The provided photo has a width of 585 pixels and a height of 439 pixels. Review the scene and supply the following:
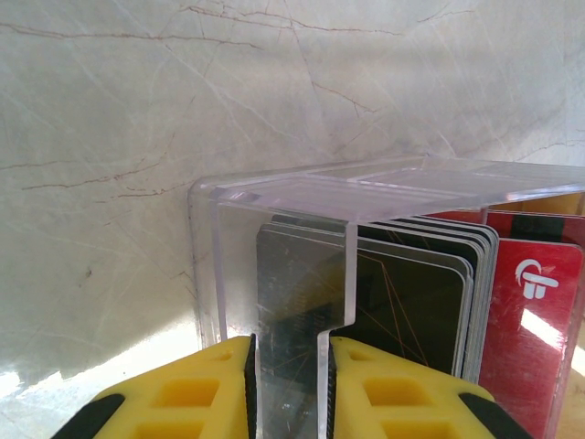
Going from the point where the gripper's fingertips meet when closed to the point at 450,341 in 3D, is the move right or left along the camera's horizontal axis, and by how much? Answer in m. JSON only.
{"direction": "right", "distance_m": 0.036}

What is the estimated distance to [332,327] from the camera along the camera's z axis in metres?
0.082

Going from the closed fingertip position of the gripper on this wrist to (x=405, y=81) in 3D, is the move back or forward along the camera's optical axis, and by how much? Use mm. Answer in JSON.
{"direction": "forward", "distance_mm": 35}

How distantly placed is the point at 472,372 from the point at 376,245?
0.040m

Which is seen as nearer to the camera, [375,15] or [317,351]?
[317,351]

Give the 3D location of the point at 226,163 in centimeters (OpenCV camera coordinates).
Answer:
(-1.7, -1.6, 10.0)

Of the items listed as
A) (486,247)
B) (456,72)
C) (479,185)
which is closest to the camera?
(486,247)

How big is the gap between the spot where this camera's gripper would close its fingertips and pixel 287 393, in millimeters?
11

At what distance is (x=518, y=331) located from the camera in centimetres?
9.2

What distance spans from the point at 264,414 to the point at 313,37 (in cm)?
11.1

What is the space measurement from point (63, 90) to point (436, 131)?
0.412 ft

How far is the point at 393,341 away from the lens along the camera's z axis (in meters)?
0.086

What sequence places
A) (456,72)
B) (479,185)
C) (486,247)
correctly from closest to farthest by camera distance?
(486,247)
(479,185)
(456,72)

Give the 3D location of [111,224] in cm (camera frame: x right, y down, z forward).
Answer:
(-4.3, 0.1, 8.8)

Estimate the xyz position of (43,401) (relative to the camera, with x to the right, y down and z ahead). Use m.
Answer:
(-0.061, 0.045, 0.089)

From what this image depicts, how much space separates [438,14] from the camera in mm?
128

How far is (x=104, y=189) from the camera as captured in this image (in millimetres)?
85

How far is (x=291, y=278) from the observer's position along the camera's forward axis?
0.283 feet

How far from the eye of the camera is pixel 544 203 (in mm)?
103

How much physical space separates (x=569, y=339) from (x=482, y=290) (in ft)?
0.097

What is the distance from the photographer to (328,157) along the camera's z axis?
11.7 centimetres

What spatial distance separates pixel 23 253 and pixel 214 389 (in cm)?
5.3

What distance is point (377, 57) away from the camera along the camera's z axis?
0.389 feet

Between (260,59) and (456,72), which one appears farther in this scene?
(456,72)

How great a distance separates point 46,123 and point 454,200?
0.098 metres

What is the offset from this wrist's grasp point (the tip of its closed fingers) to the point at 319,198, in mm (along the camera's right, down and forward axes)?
(8, -41, 0)
